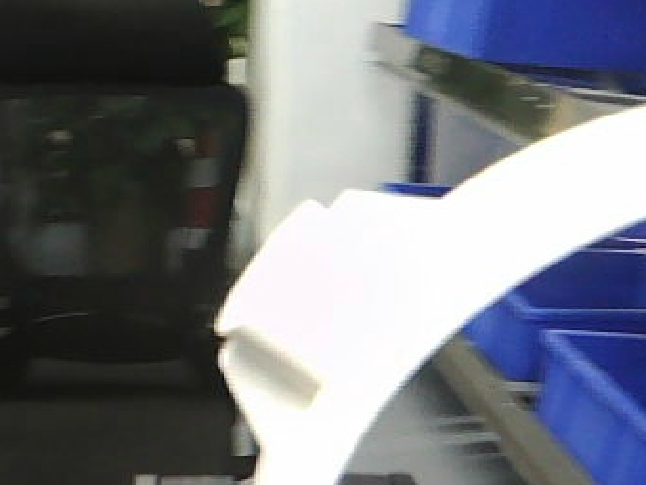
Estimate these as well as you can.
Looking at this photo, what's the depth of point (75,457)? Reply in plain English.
Maybe 1.3 m.
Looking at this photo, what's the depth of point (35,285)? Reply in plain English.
Maybe 1.5 m.
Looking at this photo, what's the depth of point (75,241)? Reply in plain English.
Maybe 1.5 m.
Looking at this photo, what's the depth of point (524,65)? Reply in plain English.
Maybe 1.8 m.
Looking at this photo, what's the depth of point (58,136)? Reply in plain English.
Maybe 1.5 m.
